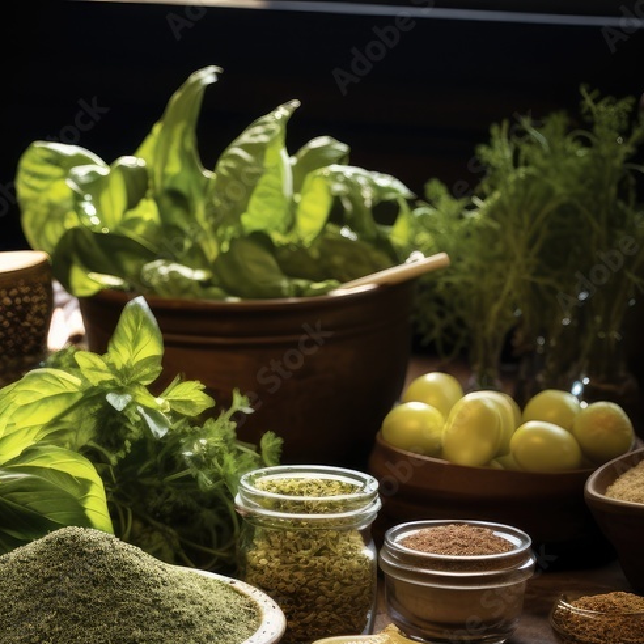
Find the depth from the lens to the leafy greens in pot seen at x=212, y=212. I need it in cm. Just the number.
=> 149.7
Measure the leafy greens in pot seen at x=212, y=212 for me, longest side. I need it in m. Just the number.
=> 0.268
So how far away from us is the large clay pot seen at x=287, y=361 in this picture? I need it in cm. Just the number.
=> 144.2
